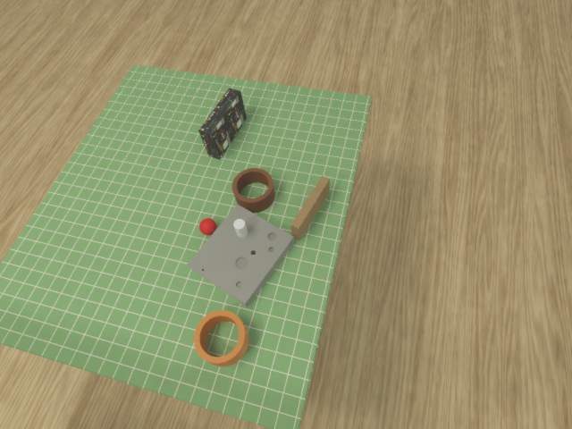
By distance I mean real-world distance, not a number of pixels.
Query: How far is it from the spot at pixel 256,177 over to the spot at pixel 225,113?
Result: 17.7 centimetres.
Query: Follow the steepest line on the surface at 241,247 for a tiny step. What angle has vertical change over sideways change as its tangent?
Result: 0°.
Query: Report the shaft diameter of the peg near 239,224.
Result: 2.4 centimetres.
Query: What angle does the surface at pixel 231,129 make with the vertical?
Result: 0°.
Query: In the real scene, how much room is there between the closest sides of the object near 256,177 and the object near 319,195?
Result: 8.7 centimetres.
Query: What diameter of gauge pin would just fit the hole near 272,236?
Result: 1.9 centimetres.
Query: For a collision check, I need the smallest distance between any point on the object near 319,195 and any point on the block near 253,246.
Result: 0.7 centimetres.
